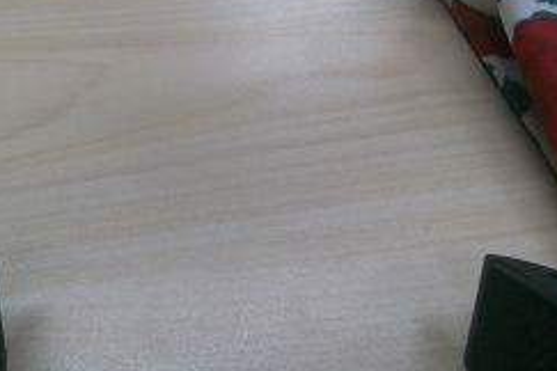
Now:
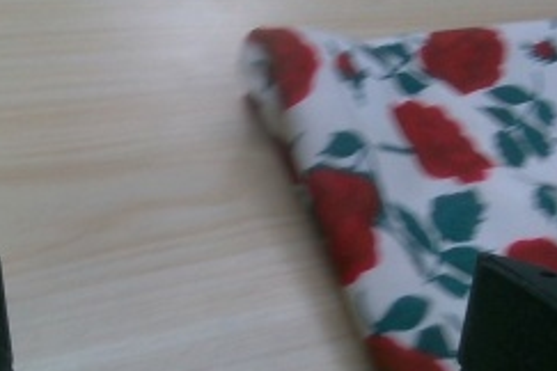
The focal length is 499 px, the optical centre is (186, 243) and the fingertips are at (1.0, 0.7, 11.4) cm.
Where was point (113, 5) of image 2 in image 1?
out of view
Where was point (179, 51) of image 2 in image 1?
out of view
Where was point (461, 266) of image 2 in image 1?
out of view
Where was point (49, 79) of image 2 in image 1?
out of view
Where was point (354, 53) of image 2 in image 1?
out of view
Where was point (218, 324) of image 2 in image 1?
[396, 203]
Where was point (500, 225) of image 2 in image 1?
out of view
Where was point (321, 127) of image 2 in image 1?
out of view
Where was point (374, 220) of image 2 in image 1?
out of view
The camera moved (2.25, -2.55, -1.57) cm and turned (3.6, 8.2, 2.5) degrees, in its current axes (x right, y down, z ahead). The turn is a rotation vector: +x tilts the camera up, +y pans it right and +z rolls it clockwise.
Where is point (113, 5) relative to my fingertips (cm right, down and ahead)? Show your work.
Match in image 1: out of view, so can't triangulate
Depth ≈ 20.6 cm
Right of the camera = (x − centre x) × depth ÷ focal length = (113 − 186) × 20.6 ÷ 499 = -3.0 cm
Down from the camera = (y − centre y) × depth ÷ focal length = (5 − 243) × 20.6 ÷ 499 = -9.8 cm
Offset = (right, down, depth) − fingertips = (-3.0, -9.8, 20.6) − (1.0, 0.7, 11.4) = (-4.0, -10.5, 9.2) cm
Between the fingers? no
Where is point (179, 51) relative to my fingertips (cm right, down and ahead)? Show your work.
Match in image 1: out of view, so can't triangulate
Depth ≈ 19.5 cm
Right of the camera = (x − centre x) × depth ÷ focal length = (179 − 186) × 19.5 ÷ 499 = -0.3 cm
Down from the camera = (y − centre y) × depth ÷ focal length = (51 − 243) × 19.5 ÷ 499 = -7.5 cm
Offset = (right, down, depth) − fingertips = (-0.3, -7.5, 19.5) − (1.0, 0.7, 11.4) = (-1.3, -8.2, 8.1) cm
Between the fingers? no
